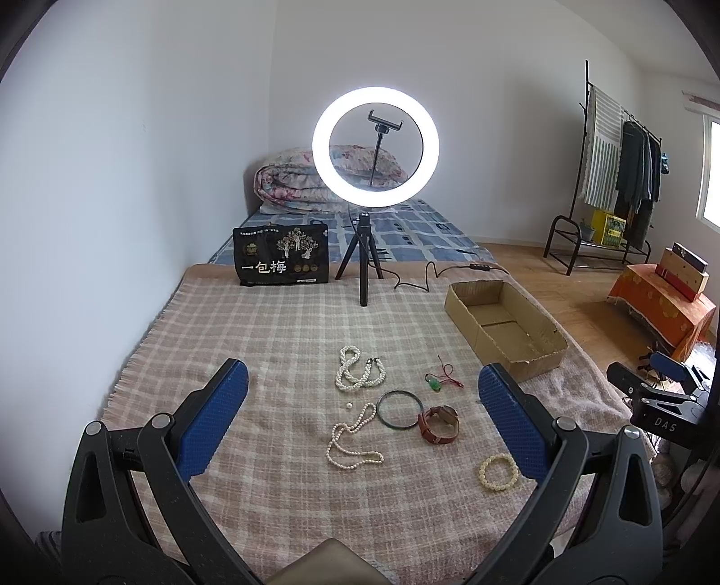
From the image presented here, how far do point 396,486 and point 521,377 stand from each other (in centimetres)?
27.9

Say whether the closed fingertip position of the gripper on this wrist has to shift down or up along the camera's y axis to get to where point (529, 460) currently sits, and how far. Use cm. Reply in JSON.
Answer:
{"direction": "down", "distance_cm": 2.0}

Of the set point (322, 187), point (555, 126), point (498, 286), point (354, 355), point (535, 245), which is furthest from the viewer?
point (535, 245)

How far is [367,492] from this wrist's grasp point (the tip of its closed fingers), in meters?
0.25

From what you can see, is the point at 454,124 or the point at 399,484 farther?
the point at 454,124

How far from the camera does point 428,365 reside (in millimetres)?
460

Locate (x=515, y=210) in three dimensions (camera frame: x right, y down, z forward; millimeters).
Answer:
(1246, -590, 1927)

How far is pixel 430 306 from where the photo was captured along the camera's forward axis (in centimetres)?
62.7

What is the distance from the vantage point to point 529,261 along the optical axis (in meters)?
1.78

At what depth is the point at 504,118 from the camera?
154.7 centimetres

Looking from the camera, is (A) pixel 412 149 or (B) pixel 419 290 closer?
(B) pixel 419 290

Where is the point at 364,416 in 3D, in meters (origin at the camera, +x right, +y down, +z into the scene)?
(0.005, 0.190, 0.367)

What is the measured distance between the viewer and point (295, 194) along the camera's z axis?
1.25 metres

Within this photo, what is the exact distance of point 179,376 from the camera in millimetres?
381

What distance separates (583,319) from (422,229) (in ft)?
3.42

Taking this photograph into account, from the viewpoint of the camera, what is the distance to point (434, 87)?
56.66 inches

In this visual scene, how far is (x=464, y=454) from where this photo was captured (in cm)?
30.6

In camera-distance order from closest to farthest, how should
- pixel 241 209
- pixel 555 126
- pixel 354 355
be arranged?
pixel 354 355 < pixel 241 209 < pixel 555 126

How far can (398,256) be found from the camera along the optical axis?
90.8 cm

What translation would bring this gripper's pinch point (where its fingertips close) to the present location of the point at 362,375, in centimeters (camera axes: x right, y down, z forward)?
(0.4, 11.6, 30.8)

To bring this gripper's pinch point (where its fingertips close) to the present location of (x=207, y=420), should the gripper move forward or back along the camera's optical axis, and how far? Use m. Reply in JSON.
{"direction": "back", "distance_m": 0.057}

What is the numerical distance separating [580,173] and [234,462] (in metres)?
2.33

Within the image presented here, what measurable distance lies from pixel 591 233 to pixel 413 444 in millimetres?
2248

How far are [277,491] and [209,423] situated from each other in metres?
0.28

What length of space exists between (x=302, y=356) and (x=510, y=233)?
2124 millimetres

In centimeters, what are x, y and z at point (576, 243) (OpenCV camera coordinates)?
(155.2, -29.2, 154.2)

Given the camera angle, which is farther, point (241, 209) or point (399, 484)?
point (241, 209)
